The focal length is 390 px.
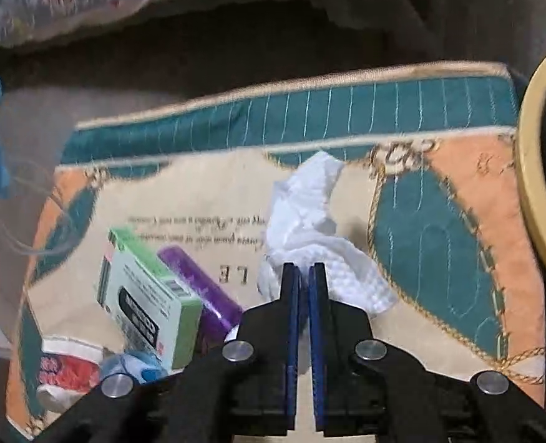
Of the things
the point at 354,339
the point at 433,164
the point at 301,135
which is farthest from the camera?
the point at 301,135

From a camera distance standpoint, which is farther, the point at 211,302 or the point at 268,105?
the point at 268,105

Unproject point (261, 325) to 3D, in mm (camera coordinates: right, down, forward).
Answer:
(-3, 26, 95)

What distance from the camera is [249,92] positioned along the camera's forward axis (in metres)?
0.343

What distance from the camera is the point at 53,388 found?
0.277 metres

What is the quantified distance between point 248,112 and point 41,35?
0.939 meters

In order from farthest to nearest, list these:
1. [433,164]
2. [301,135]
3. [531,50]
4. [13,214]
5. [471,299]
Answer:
[13,214] → [531,50] → [301,135] → [433,164] → [471,299]

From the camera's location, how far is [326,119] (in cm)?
30.0

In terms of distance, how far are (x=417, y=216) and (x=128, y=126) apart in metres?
0.316

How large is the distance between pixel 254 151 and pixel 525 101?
0.217 meters

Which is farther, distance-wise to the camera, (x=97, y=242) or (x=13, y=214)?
(x=13, y=214)

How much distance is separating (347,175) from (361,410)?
0.731ft

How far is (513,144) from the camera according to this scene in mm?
225

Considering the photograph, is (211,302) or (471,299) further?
(211,302)

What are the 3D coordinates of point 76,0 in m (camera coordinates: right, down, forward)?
(-0.444, -0.467, 0.658)

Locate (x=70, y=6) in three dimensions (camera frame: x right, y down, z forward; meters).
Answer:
(-0.475, -0.471, 0.684)

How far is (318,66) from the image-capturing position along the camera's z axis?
2.084 feet

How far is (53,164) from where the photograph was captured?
0.881 meters

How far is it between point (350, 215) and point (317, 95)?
0.375ft

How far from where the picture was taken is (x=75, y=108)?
93.7 cm

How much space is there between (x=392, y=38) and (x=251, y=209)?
1.431 feet

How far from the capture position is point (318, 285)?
11.1 cm

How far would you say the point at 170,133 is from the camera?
35.9cm
